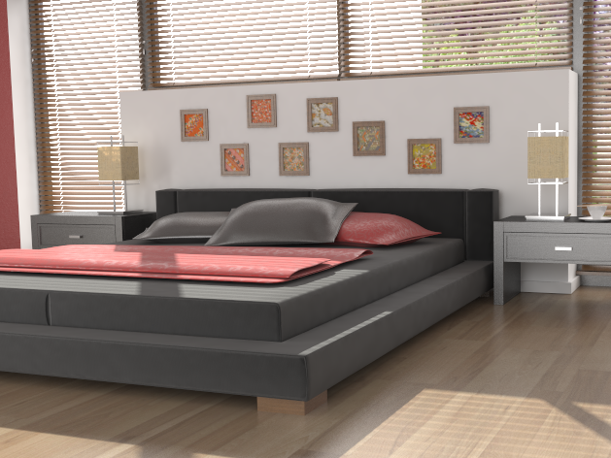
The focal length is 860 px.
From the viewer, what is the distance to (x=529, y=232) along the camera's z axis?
456cm

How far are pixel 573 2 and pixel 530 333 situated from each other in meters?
2.11

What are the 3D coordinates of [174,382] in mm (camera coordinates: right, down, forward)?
(-407, 481, 2731)

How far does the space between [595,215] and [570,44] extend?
1.12m

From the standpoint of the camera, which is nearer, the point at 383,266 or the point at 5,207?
the point at 383,266

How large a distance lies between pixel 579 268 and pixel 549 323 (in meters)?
1.16

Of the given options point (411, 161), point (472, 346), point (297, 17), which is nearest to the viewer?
point (472, 346)

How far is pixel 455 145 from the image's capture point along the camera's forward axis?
4768 millimetres

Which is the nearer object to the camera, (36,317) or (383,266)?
(36,317)

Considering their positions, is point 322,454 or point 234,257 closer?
point 322,454

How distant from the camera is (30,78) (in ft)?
21.1

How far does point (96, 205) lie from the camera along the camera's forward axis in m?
6.34

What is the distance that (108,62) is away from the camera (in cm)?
610

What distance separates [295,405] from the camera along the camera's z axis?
2.57m

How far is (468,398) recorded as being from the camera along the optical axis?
2670 millimetres

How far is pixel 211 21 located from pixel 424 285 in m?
2.78

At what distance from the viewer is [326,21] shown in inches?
213

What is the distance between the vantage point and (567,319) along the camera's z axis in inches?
151

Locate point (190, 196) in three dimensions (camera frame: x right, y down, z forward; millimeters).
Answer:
(-696, -198, 5349)

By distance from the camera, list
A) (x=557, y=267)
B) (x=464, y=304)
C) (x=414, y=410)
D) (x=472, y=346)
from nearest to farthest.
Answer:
(x=414, y=410) < (x=472, y=346) < (x=464, y=304) < (x=557, y=267)

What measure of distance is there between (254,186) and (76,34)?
74.4 inches

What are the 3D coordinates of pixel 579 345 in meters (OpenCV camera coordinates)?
(1.08, 0.46, 3.32)

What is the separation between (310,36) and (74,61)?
1.90m
